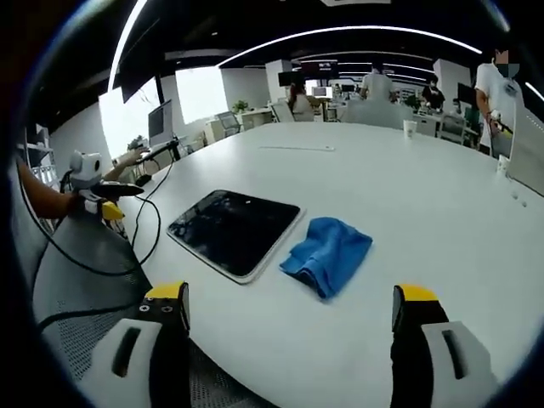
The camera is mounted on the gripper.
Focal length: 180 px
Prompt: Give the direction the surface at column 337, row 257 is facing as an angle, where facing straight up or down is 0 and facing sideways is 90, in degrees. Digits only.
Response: 40

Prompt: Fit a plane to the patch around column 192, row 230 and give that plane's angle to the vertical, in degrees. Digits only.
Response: 89

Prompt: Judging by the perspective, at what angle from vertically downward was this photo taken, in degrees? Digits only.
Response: 58

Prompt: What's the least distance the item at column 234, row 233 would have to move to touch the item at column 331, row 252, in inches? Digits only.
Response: 0.9

